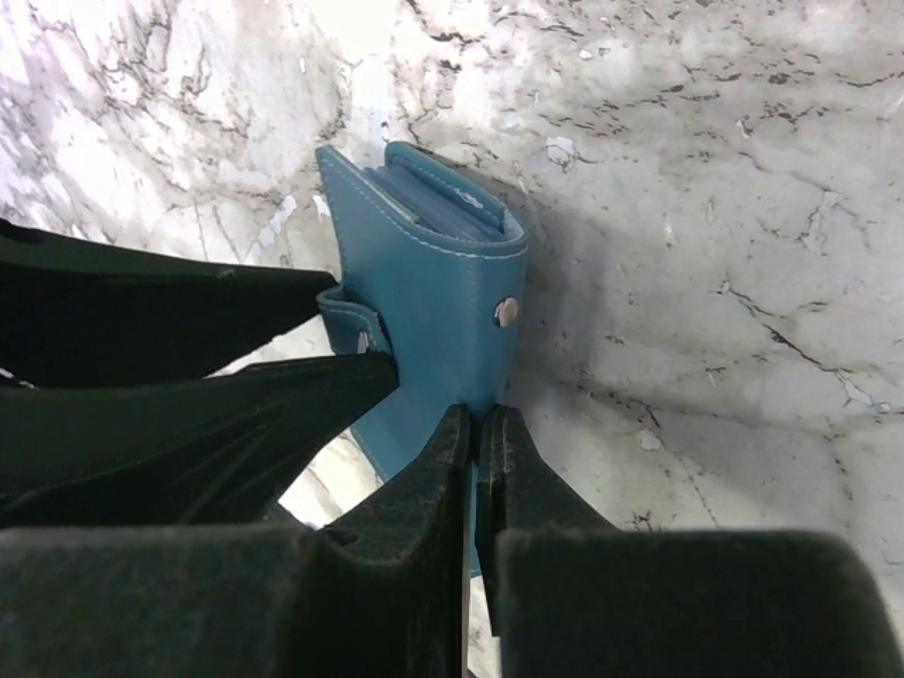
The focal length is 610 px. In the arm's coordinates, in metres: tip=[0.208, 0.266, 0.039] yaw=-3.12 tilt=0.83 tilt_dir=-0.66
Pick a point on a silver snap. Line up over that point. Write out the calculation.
Silver snap: pixel (506, 310)
Going straight down, the gripper lands at: (551, 380)
Error right in the image ≈ 0.010 m, ignoring height (the point only appears left of the landing spot because of the viewpoint)
Error up in the image ≈ 0.030 m
Image right, in the arm's axes = (cos(yaw), sin(yaw)) = (cos(-3.12), sin(-3.12)) = (-1.000, -0.022)
Image up, in the arm's axes = (-sin(yaw), cos(yaw)) = (0.022, -1.000)
Move = error right · image right + error up · image up = 0.010 · (-1.000, -0.022) + 0.030 · (0.022, -1.000) = (-0.009, -0.030) m
Goal = tip + move = (0.208, 0.266) + (-0.009, -0.030) = (0.199, 0.236) m
Distance to move = √((-0.009)² + (-0.030)²) = 0.031 m
Lined up before the move (within 0.02 m)? 0.031 ≥ 0.02, so no
